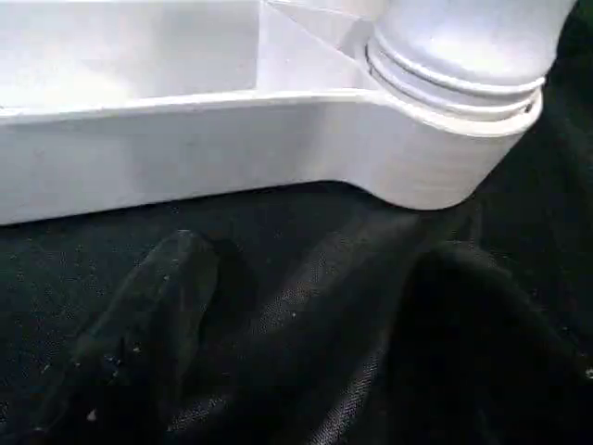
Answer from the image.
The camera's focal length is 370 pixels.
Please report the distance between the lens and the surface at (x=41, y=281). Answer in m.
About 0.114 metres

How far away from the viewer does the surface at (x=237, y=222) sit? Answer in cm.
About 13.8 centimetres

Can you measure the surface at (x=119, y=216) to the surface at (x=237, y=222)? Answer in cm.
About 4.2 centimetres

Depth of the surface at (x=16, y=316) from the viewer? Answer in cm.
About 10.8 centimetres

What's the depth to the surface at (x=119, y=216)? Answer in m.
About 0.132 metres

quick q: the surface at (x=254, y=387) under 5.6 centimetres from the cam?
Nope

